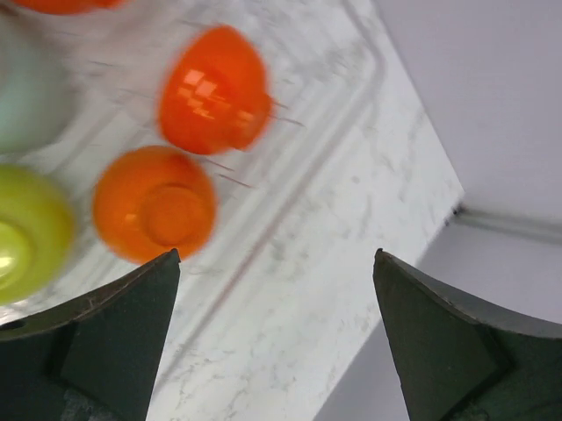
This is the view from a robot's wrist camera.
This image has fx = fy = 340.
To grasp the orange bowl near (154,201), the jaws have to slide left.
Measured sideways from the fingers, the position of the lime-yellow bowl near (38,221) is 17.1 cm left.
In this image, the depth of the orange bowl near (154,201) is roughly 27.5 cm.
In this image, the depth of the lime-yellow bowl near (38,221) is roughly 24.4 cm.
